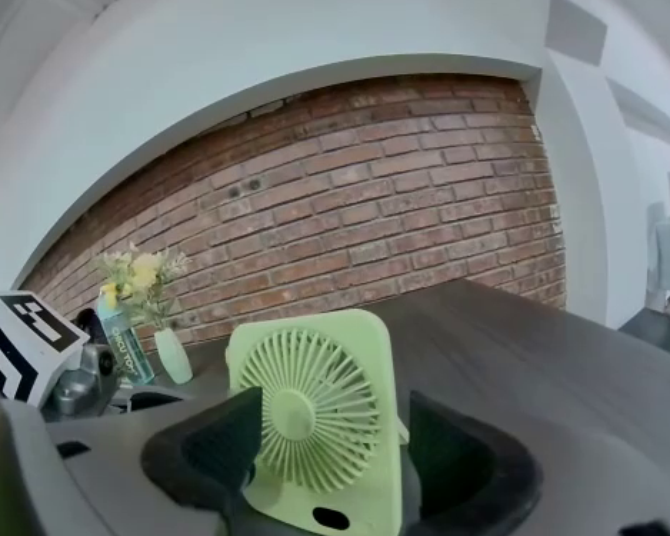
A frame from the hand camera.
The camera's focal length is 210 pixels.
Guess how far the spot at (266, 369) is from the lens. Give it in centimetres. about 11.6 centimetres
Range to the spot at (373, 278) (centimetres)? about 64.0 centimetres
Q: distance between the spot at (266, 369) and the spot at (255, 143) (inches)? about 27.7 inches
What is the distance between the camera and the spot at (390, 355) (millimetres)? about 115 millimetres
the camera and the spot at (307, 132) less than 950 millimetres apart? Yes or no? yes
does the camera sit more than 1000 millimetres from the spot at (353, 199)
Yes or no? no
